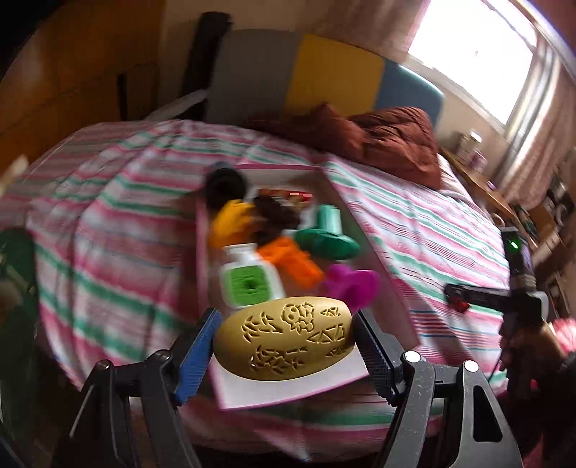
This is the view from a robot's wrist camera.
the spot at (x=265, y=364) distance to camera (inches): 3.5
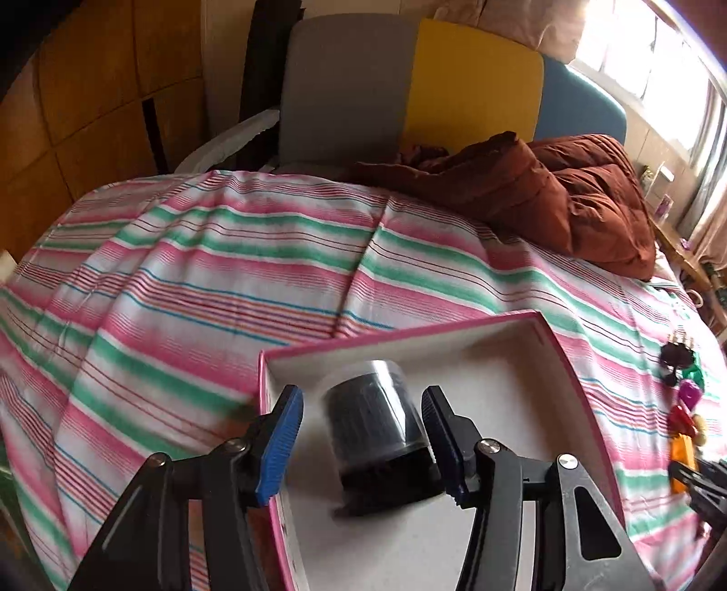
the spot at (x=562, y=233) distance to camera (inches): 9.8
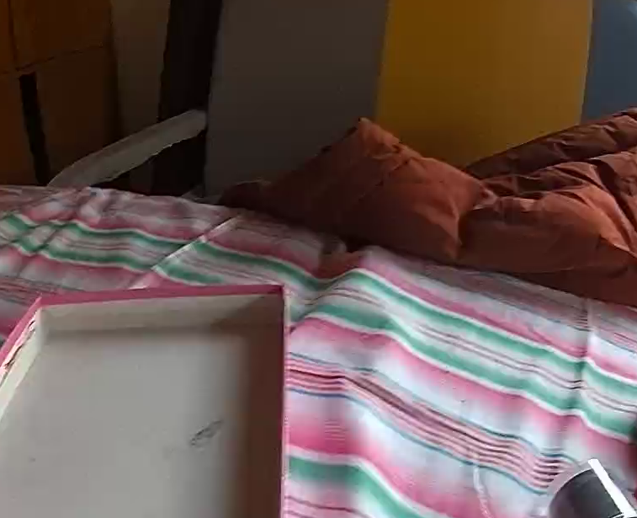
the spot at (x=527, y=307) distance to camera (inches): 16.0
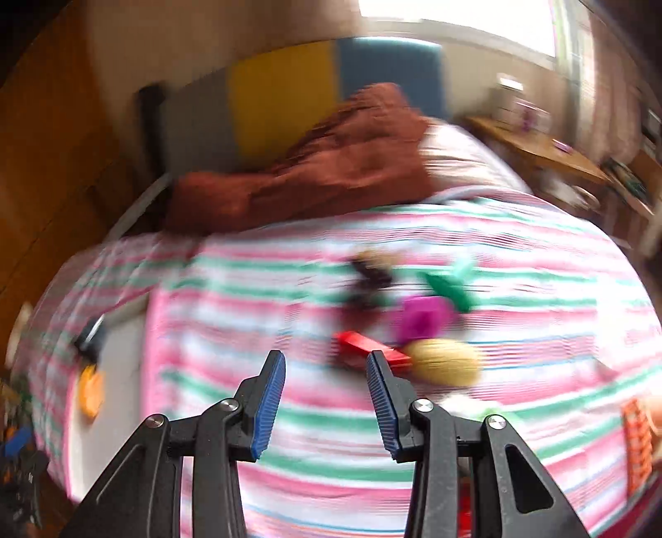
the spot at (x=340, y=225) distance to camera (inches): 14.8
